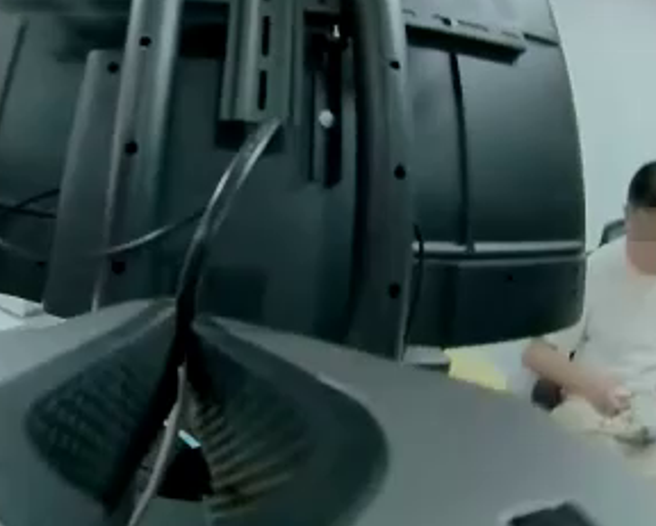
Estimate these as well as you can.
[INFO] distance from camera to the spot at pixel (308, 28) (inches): 12.2
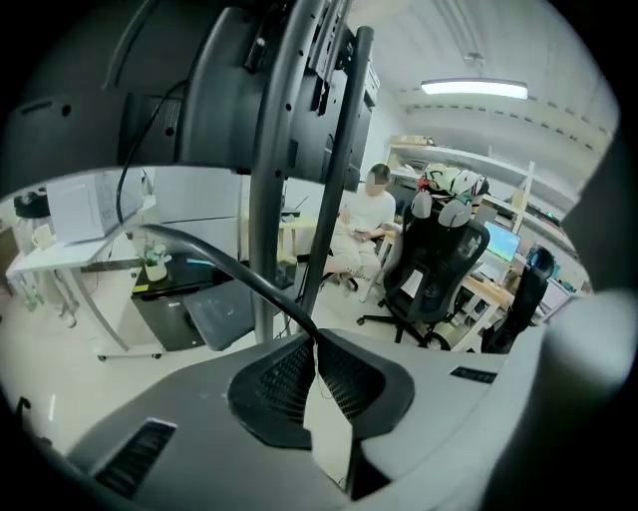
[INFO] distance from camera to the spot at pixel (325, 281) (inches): 68.1
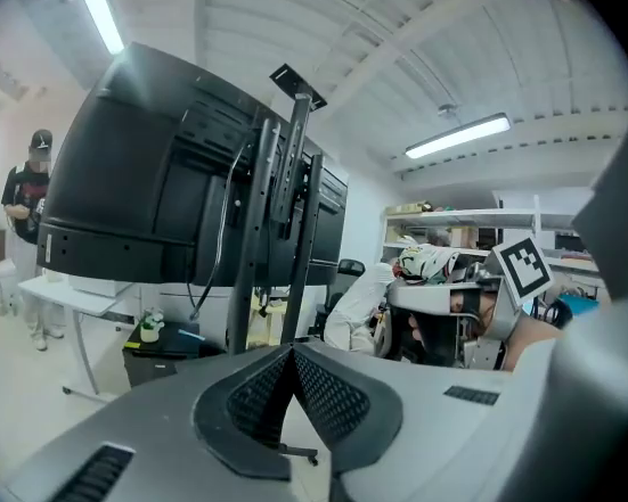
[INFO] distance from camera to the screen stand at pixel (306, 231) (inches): 22.6
